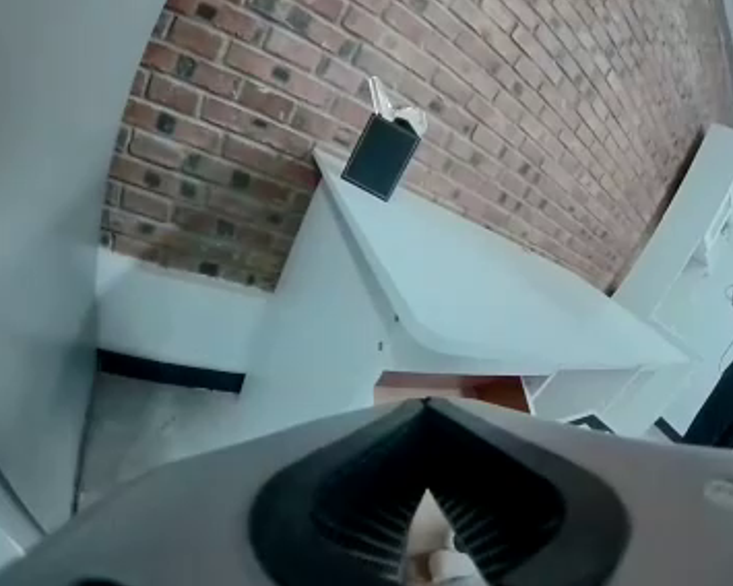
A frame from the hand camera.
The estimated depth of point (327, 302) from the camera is 41.3 centimeters.
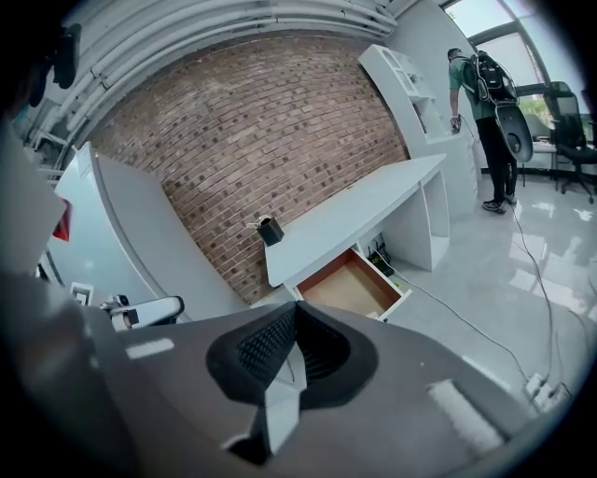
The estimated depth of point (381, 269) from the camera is 107.4 centimeters.
